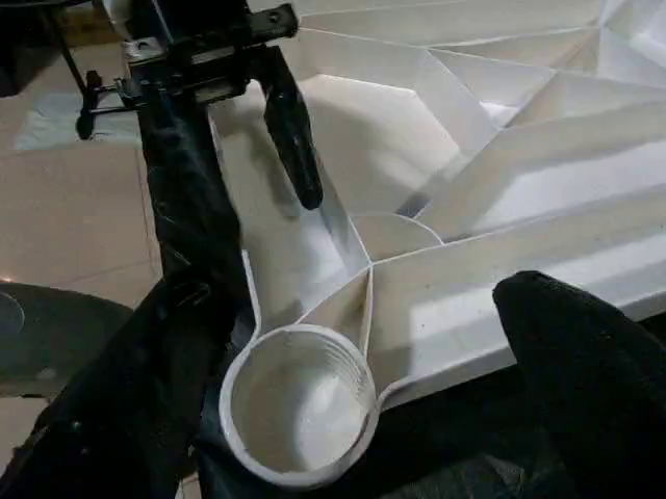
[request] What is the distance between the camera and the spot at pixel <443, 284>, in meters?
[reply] 0.195 meters
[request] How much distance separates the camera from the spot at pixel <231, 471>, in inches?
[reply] 6.2 inches
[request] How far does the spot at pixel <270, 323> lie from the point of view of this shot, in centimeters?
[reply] 19.2 centimeters
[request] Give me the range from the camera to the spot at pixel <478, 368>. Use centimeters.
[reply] 16.8 centimeters
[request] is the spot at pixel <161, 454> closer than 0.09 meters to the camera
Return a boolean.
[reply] true
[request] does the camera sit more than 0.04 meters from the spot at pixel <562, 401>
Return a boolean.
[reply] true
